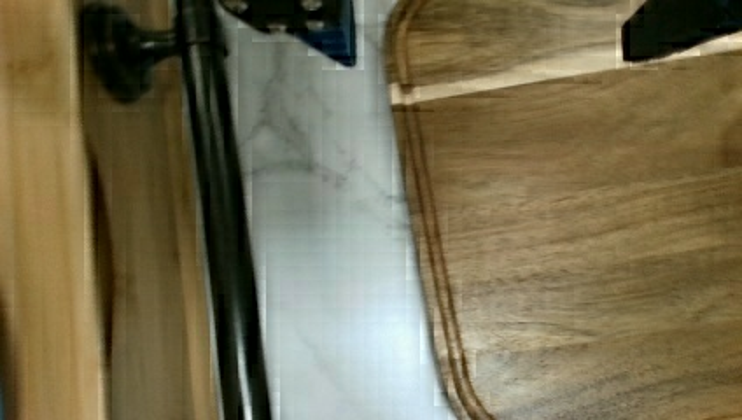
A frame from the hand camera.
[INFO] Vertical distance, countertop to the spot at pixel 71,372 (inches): 5
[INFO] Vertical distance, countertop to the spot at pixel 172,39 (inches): 3
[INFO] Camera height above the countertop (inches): 13
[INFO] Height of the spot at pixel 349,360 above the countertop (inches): 0
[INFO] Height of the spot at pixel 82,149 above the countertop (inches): 5
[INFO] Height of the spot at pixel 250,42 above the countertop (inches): 0
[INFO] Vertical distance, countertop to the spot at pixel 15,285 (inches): 5
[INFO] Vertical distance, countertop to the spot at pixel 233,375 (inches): 4
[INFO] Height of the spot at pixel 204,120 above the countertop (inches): 4
